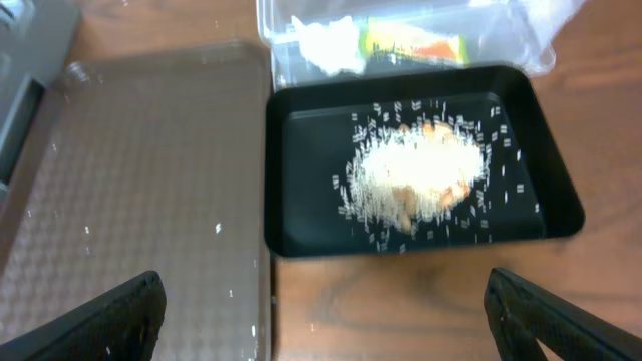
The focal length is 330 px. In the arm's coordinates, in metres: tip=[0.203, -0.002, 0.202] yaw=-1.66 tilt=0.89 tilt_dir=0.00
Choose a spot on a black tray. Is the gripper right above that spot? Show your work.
Black tray: pixel (487, 94)
Going straight down, the gripper lands at: (345, 324)
Offset right in the image ~ 0.163 m
Offset up in the image ~ 0.232 m
Image right, in the arm's axes = (cos(yaw), sin(yaw)) = (cos(-1.66), sin(-1.66)) = (-0.089, -0.996)
Image up, in the arm's axes = (-sin(yaw), cos(yaw)) = (0.996, -0.089)
Move = offset right * image right + offset up * image up = 0.163 * (-0.089, -0.996) + 0.232 * (0.996, -0.089) = (0.217, -0.183) m
New position = tip + move = (0.203, -0.002) + (0.217, -0.183) = (0.420, -0.185) m
Distance to move = sqrt(0.217**2 + (-0.183)**2) = 0.284 m
Lined up (within 0.02 m)? 0.284 >= 0.02, so no
